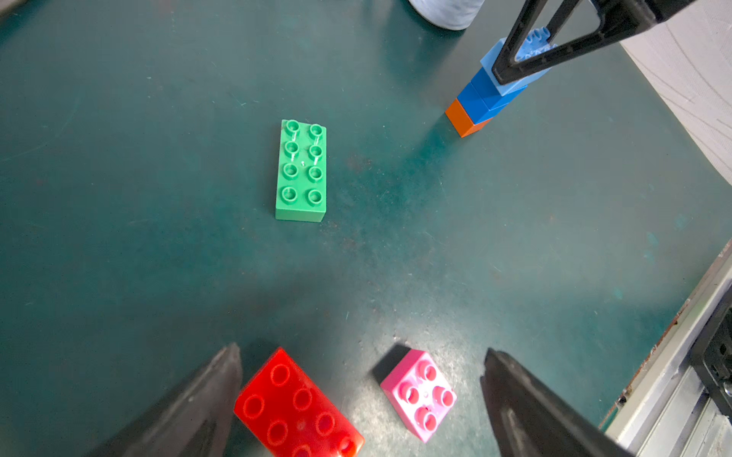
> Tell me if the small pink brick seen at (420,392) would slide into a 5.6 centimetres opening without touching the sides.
Yep
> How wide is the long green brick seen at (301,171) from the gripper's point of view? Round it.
3 centimetres
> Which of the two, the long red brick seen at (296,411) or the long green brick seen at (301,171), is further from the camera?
The long green brick
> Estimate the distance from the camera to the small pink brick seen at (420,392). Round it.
14 centimetres
